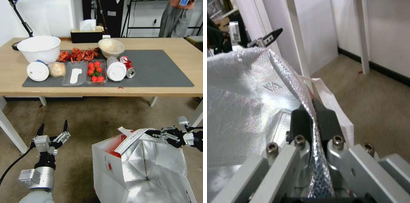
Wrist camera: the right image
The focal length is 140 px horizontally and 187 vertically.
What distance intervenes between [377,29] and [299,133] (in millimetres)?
1146

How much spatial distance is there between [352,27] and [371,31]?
0.216 m

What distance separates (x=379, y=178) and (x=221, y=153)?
0.640ft

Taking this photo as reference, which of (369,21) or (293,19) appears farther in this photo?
(369,21)

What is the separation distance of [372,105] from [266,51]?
0.988m

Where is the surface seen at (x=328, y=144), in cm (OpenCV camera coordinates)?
(1.3, 2.2, 9.8)

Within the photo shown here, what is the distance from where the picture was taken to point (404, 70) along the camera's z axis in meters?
0.993

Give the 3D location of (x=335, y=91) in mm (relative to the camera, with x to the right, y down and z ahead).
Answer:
(232, -68, 1237)

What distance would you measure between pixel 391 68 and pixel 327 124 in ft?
3.773

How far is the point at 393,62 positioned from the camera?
1043 mm

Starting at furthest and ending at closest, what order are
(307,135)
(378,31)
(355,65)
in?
(355,65) → (378,31) → (307,135)

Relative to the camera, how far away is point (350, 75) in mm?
1306

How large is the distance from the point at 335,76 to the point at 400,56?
1.767 feet

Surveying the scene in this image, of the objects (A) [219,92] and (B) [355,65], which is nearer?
(A) [219,92]

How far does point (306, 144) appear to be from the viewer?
101 millimetres

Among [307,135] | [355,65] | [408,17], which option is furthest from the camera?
[355,65]

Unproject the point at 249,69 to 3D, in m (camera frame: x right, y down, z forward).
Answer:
(-0.067, -0.027, 0.155)

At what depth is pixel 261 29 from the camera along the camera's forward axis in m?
1.161

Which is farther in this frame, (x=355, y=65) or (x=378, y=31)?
(x=355, y=65)

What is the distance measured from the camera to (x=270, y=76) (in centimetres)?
15.6

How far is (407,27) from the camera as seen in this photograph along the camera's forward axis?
33.71 inches

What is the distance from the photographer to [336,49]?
1571mm

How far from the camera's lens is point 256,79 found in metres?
0.161
